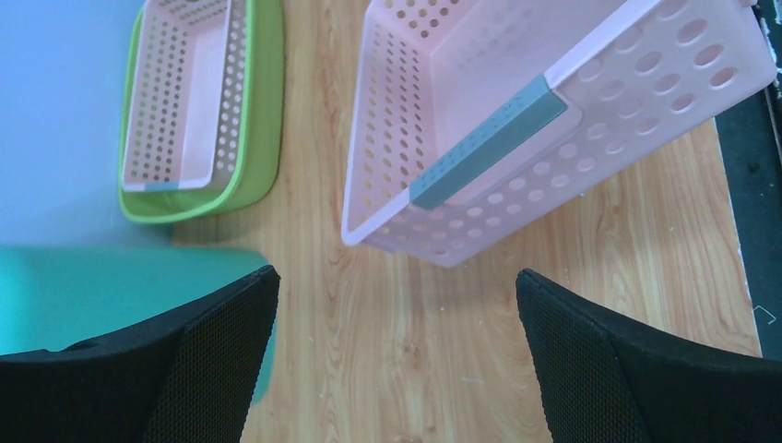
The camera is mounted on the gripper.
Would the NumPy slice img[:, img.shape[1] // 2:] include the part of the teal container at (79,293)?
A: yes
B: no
B: no

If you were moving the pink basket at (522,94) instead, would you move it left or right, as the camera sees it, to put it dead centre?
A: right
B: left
B: left

